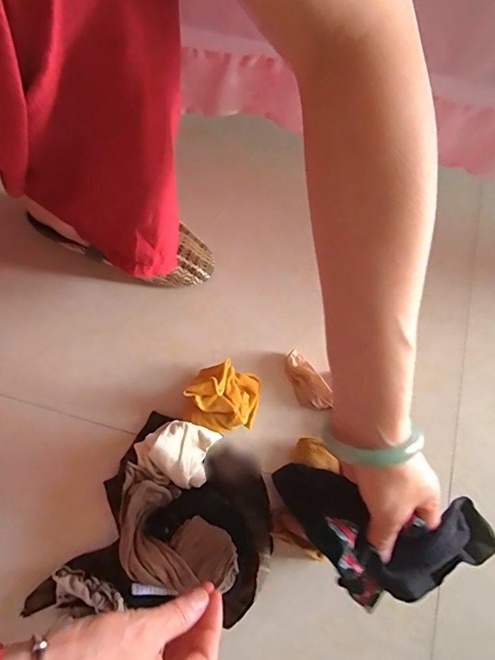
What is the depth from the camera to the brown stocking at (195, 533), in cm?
37.9
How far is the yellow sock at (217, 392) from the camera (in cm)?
44.0
